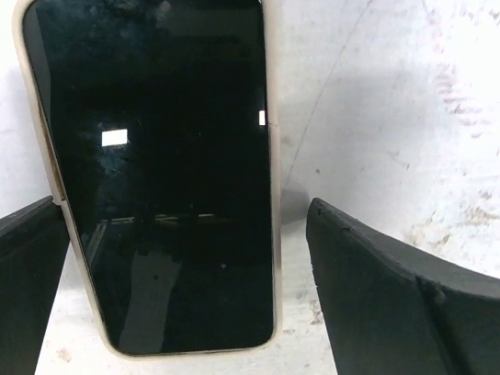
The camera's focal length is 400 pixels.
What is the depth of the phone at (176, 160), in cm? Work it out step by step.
Physical size ≈ 7.9 cm
Edges: (47, 171), (278, 152)
Size in the image = √((278 − 47)² + (171 − 152)²) = 232 px
Distance = focal length × physical size / size in the image = 400 × 7.9 / 232 = 13.6 cm
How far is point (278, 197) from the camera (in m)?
0.143
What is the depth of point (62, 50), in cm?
12.0
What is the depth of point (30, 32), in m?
0.118
